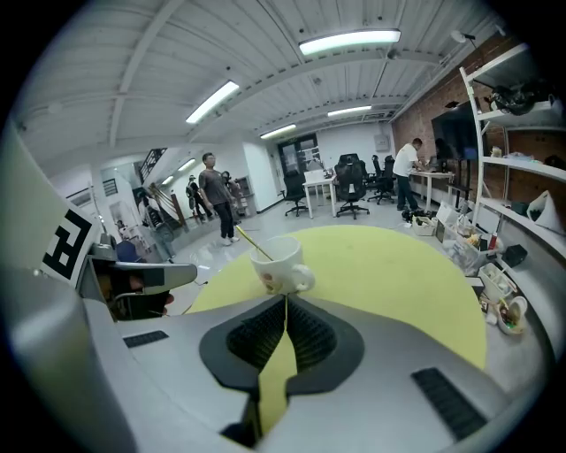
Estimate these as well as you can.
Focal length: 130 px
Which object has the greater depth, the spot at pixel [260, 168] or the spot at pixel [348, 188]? The spot at pixel [260, 168] lies farther out.
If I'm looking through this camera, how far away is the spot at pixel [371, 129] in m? The depth is 4.41 meters.
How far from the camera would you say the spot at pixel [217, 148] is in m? Roughly 4.37 meters from the viewpoint.
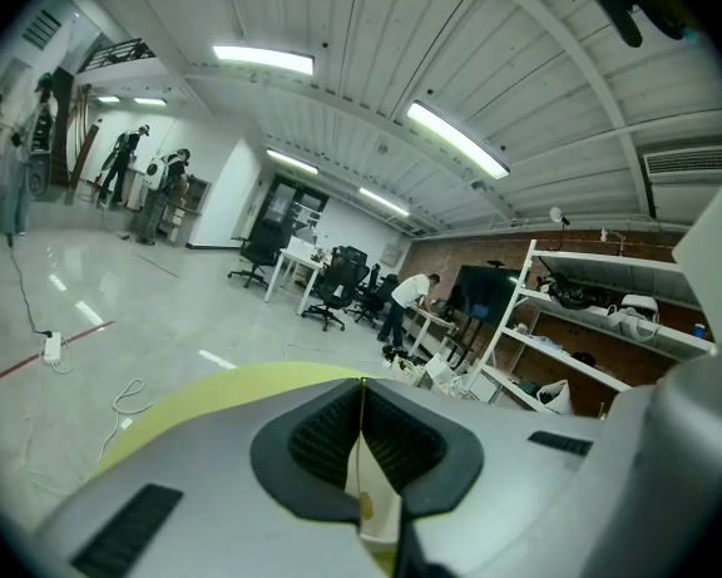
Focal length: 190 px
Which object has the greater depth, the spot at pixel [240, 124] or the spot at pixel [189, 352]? The spot at pixel [240, 124] lies farther out.
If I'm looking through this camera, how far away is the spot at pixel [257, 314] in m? The depth is 2.21 meters.
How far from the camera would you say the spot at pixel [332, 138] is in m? Roughly 3.24 meters from the viewpoint.
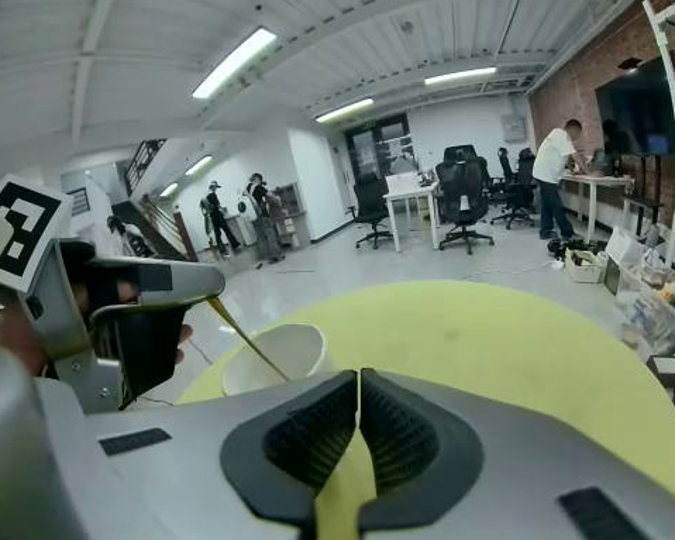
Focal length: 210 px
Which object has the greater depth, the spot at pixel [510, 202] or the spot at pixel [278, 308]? The spot at pixel [510, 202] lies farther out.
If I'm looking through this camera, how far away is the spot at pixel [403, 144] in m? The depth is 5.10 meters.
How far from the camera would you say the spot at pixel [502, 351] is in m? Roughly 0.23 meters from the viewpoint.
